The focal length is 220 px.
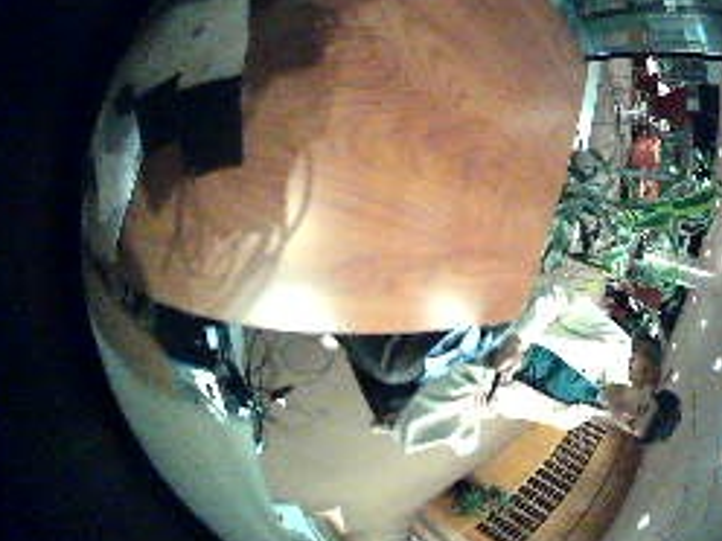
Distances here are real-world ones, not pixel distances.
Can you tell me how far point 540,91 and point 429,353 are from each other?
23.41 inches

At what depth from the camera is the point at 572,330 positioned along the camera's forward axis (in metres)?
0.497

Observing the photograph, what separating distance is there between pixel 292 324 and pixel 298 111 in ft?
0.563

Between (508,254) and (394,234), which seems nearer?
(394,234)

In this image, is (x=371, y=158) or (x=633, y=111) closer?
(x=371, y=158)

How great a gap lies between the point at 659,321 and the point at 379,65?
7029 mm

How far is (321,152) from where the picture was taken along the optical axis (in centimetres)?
16.6

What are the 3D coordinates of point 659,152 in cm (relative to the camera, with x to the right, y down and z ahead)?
(448.6, -183.1, 80.1)

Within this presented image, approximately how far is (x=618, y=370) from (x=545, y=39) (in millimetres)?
935

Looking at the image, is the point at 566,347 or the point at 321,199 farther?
the point at 566,347

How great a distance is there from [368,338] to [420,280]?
37.5 centimetres

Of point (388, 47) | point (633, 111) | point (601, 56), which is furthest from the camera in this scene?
point (633, 111)

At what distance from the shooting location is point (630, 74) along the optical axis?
0.647m

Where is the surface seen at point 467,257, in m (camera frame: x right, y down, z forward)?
(0.125, -0.014, 0.243)

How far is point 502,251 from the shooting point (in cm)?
26.0

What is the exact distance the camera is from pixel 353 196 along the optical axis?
7.30 inches

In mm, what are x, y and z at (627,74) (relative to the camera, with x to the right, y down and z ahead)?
(3788, -3261, 669)

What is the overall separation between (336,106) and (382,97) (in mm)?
41

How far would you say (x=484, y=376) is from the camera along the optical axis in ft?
1.547

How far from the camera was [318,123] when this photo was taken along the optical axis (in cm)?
15.7

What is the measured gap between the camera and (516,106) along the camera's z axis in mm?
178

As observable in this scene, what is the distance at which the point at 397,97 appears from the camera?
0.158 metres

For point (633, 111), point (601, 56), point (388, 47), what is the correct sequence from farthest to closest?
point (633, 111)
point (601, 56)
point (388, 47)
